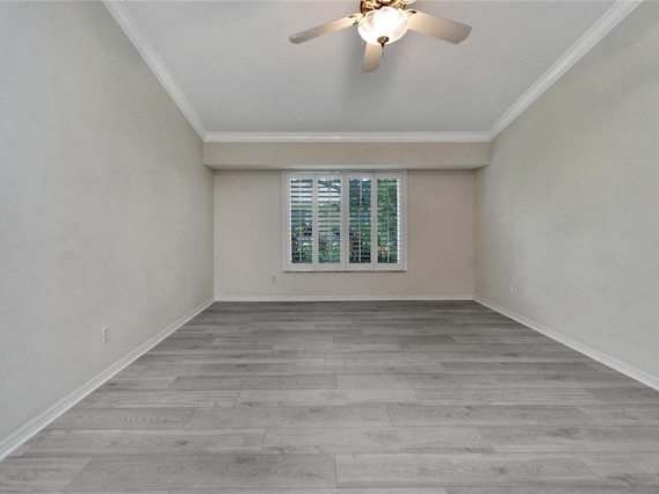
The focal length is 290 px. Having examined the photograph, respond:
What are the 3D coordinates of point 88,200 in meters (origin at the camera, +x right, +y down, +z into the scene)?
(-1.63, -0.32, 1.93)

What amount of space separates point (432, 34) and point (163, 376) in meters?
3.04

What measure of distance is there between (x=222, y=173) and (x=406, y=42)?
3.30 m

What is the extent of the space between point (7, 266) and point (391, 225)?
14.3 ft

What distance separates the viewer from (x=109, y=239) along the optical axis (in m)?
2.15

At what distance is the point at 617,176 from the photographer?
2325 millimetres

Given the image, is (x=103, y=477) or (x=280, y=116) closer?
(x=103, y=477)

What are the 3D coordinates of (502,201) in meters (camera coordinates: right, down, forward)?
(2.34, -0.62, 3.99)

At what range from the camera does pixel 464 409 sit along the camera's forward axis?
68.8 inches

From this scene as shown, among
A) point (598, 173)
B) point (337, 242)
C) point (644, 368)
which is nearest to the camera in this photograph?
point (644, 368)

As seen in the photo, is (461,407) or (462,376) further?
(462,376)

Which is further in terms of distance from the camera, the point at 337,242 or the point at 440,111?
the point at 337,242

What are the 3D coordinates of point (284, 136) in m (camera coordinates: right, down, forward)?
(-0.65, -1.59, 4.17)

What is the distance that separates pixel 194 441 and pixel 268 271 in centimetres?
340

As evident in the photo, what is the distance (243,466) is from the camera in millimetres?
1310

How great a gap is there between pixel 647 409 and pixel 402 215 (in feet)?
11.4

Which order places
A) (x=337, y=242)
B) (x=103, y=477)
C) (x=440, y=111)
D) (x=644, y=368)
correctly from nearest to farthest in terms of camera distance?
1. (x=103, y=477)
2. (x=644, y=368)
3. (x=440, y=111)
4. (x=337, y=242)

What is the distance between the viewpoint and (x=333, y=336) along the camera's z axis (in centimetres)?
302

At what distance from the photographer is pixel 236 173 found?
4710 mm

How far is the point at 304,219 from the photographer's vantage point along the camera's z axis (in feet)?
15.8

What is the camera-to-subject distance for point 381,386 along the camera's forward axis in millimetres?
2006

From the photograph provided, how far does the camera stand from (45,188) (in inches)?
63.1

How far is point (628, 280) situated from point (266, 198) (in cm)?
428
